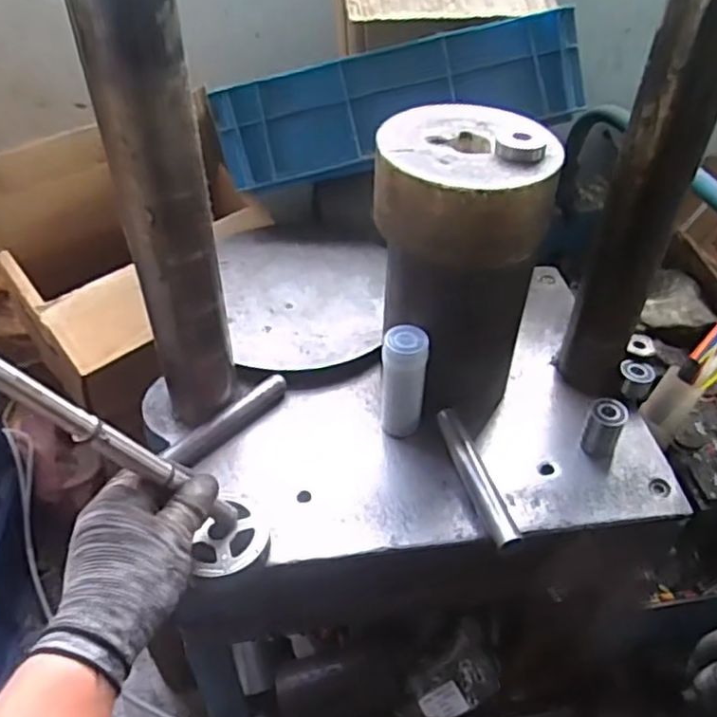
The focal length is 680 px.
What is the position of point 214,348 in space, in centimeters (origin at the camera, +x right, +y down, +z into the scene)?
(-12.6, -0.8, 61.0)

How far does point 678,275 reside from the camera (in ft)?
3.240

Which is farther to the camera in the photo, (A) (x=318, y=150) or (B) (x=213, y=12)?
(B) (x=213, y=12)

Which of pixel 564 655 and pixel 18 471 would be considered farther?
pixel 18 471

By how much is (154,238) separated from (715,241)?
1001 millimetres

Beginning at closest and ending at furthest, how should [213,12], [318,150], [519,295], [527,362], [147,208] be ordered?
1. [147,208]
2. [519,295]
3. [527,362]
4. [318,150]
5. [213,12]

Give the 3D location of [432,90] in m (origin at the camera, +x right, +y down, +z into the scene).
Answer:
(0.088, -0.316, 0.806)

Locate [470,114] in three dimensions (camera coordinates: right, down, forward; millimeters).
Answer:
(98, -211, 589)

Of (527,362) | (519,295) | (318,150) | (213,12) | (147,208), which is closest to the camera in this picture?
(147,208)

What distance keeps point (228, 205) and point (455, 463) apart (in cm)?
62.5

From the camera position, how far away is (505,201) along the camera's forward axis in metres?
0.497

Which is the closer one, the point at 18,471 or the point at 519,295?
the point at 519,295

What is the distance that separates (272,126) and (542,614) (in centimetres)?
70.2

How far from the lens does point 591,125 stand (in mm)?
973

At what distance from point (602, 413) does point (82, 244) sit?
0.663 meters

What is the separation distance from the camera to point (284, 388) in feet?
2.225

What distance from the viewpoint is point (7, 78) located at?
1.091 metres

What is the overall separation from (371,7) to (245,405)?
0.488 metres

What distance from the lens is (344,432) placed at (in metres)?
0.670

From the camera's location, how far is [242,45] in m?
1.010

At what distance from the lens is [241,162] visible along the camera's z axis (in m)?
0.830

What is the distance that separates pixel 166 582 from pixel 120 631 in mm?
38

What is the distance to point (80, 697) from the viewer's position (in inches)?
14.89
